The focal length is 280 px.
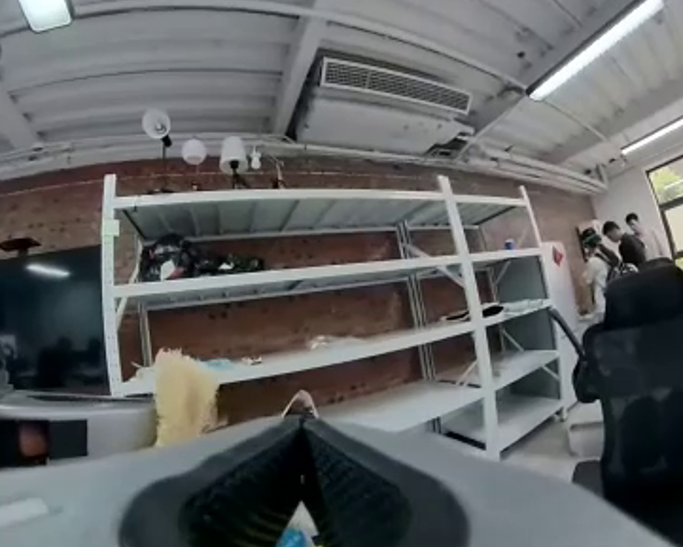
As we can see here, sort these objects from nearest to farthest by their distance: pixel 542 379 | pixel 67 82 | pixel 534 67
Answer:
1. pixel 67 82
2. pixel 534 67
3. pixel 542 379

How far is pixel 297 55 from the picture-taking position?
1468 mm

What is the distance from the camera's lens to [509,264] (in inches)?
102.99

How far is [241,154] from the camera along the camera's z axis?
1.455 m

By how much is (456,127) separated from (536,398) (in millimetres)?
2526

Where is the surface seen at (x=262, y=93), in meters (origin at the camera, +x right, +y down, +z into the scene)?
(-0.577, -1.394, 1.929)

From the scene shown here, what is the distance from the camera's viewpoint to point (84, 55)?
1067 mm

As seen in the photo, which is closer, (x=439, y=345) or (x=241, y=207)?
(x=241, y=207)

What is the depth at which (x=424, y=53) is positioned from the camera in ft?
6.005

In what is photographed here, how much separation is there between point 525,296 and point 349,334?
1.702 metres

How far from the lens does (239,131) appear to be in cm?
227.1

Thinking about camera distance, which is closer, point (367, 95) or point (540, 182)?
point (367, 95)

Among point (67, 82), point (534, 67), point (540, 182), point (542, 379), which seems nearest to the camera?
point (67, 82)

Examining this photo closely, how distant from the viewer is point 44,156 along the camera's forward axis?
1315 mm

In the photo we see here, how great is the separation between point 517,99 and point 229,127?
2.596 meters

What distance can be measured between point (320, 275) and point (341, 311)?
79.1 cm

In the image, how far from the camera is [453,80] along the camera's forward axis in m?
2.154

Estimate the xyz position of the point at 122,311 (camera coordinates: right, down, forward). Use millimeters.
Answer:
(-1070, 189, 1147)

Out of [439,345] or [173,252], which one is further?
[439,345]

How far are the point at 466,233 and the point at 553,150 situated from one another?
2.443 m

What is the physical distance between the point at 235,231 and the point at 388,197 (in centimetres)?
104.1

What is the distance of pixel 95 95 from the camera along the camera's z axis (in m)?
1.368

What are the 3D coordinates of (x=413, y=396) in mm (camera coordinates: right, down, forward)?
(502, 829, 1852)
